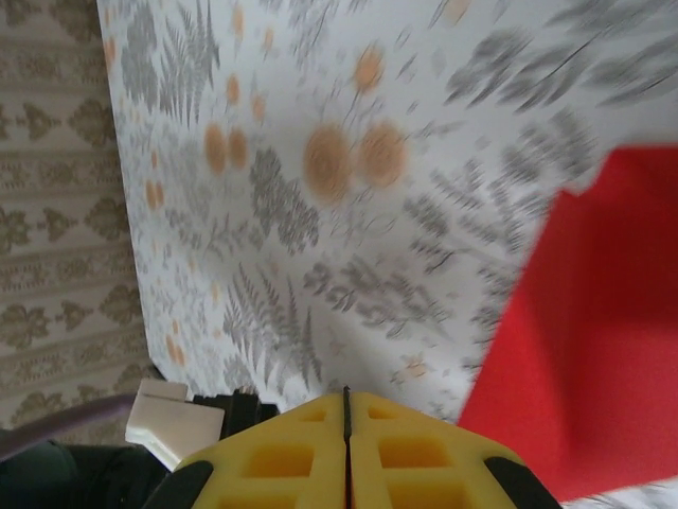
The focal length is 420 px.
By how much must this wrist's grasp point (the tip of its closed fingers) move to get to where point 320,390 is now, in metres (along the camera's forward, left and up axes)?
(0.171, 0.015, -0.052)

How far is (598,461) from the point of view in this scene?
0.420 feet

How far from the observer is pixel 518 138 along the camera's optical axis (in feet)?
0.446

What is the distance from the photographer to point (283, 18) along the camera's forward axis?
0.745 feet

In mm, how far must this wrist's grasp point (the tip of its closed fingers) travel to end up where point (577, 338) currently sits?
80

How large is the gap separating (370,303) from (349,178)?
6.4cm

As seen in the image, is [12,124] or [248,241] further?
[12,124]

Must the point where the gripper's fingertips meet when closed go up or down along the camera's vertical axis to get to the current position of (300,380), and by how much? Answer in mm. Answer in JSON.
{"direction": "down", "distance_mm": 50}

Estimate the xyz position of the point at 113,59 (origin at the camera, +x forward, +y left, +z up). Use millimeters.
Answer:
(537, 300, 255)

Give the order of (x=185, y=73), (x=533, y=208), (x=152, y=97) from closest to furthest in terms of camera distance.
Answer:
1. (x=533, y=208)
2. (x=185, y=73)
3. (x=152, y=97)

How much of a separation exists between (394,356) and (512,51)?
138 millimetres

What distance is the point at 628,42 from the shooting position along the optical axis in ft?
0.355

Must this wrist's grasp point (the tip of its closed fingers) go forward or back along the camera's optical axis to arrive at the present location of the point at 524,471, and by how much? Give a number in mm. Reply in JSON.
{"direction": "back", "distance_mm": 34}

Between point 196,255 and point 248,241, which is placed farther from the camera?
point 196,255

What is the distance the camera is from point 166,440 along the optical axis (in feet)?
0.430

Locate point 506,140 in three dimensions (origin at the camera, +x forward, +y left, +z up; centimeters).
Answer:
(13.9, -5.6, 3.8)

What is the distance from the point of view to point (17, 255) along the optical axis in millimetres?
576

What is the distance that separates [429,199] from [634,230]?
0.074 metres

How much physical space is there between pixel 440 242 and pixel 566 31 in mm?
82

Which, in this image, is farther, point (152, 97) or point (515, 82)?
point (152, 97)

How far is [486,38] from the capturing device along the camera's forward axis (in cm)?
13.8

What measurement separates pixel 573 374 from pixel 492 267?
4.4 centimetres

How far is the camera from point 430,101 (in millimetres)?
161

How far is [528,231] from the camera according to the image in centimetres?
13.9

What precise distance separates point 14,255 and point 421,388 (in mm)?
630

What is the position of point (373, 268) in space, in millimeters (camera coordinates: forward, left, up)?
(204, -15, -7)

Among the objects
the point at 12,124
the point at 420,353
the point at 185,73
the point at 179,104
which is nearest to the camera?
the point at 420,353
